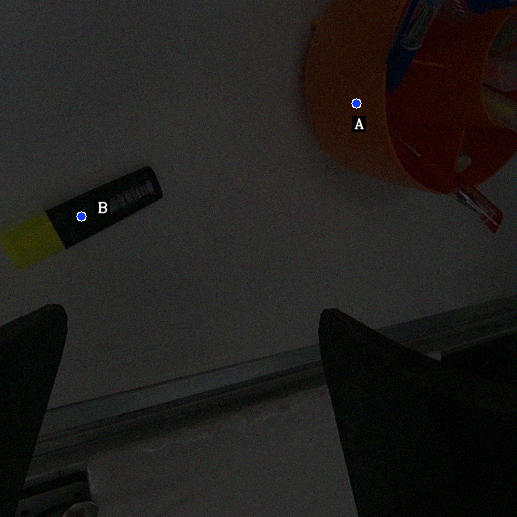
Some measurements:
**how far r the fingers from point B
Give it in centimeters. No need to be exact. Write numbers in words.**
fourteen centimetres

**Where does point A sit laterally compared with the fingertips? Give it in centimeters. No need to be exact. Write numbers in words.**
ten centimetres to the right

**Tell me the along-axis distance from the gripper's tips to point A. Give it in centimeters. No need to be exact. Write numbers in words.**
sixteen centimetres

